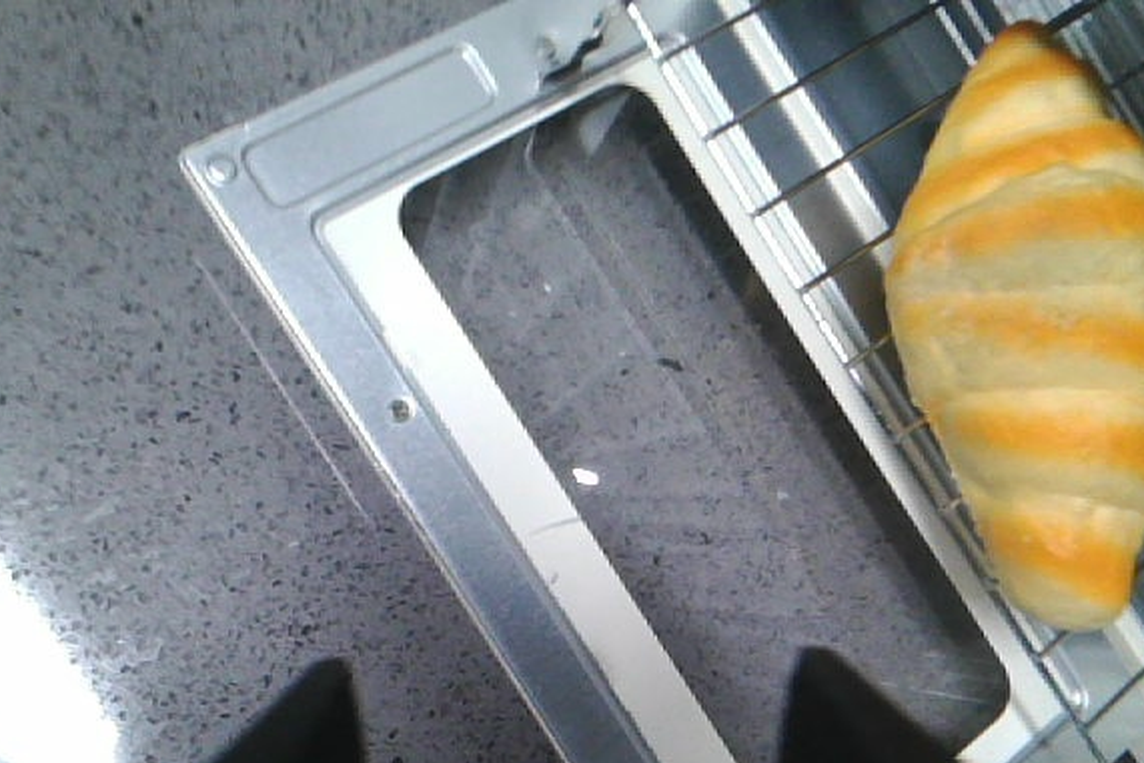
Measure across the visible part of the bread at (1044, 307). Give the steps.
Actual size ≈ 12.4 cm
Endpoints: (995, 570), (1089, 70)
Apparent size = sqrt((1089 - 995)^2 + (570 - 70)^2) = 509 px
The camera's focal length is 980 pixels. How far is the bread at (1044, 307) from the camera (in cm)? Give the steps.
Depth = focal length * actual size / apparent size = 980 * 12.4 / 509 = 23.9 cm
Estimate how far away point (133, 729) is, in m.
0.253
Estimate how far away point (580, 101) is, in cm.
29.1
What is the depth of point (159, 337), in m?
0.270
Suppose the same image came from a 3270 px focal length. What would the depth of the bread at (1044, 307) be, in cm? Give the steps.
Depth = focal length * actual size / apparent size = 3270 * 12.4 / 509 = 79.7 cm
